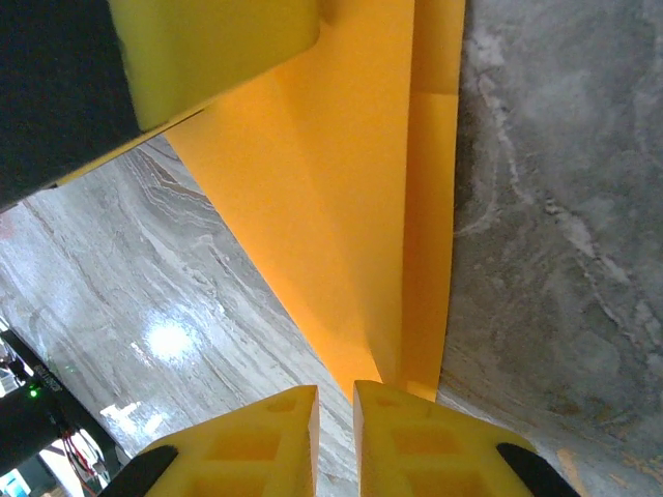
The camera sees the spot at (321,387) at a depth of 126 mm.
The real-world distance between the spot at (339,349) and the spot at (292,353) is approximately 24 mm.
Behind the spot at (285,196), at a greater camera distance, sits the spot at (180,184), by 31 mm.
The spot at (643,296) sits 65 mm from the camera.
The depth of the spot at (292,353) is 129 mm.
